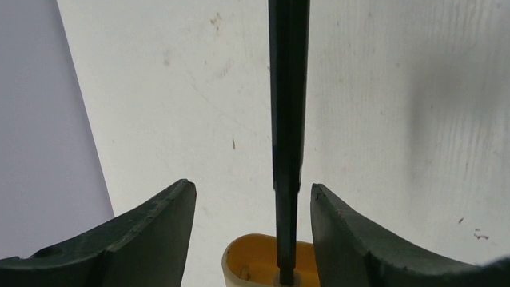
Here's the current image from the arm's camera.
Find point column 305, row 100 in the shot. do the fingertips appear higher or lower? lower
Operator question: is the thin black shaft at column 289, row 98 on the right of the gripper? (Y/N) Y
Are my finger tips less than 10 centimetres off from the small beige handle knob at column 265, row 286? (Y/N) Y
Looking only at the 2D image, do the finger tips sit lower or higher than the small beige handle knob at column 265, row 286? higher
